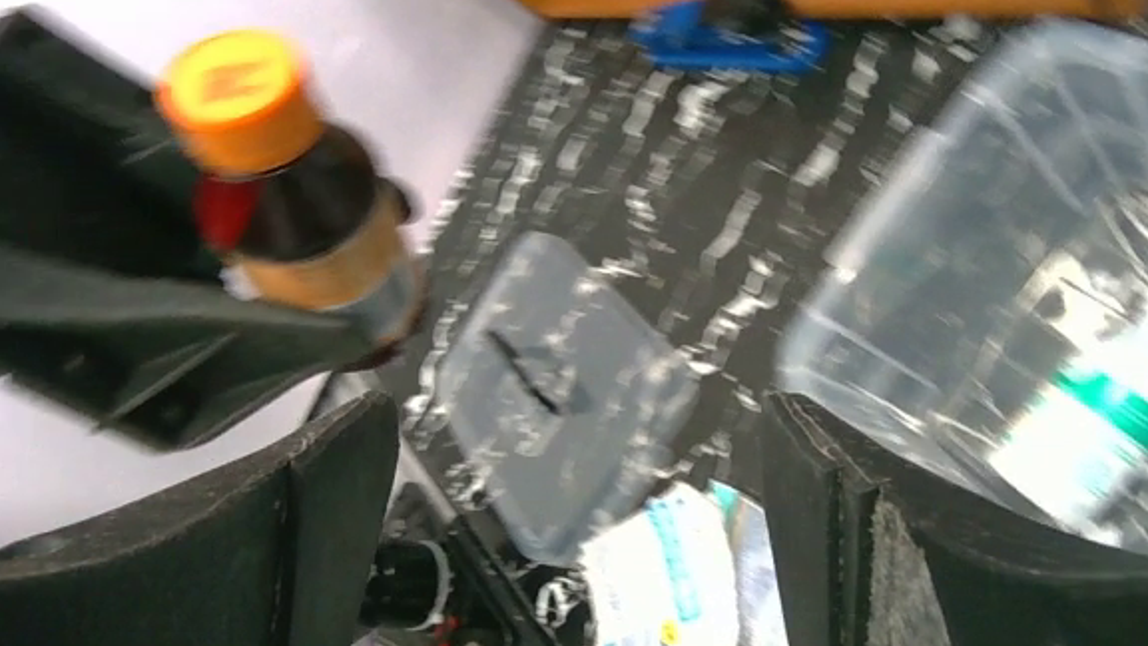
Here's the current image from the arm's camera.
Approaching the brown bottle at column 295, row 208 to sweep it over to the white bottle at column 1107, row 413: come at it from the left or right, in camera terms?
Left.
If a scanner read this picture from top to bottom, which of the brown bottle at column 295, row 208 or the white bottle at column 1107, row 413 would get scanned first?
The brown bottle.
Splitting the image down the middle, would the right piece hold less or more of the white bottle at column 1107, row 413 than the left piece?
More.
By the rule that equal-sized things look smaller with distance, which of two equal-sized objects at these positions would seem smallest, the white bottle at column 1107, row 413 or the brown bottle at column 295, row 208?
The white bottle.
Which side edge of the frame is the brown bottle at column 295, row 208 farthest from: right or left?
Right.
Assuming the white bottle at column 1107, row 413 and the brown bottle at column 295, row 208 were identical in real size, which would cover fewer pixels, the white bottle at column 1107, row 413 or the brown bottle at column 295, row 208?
The white bottle.
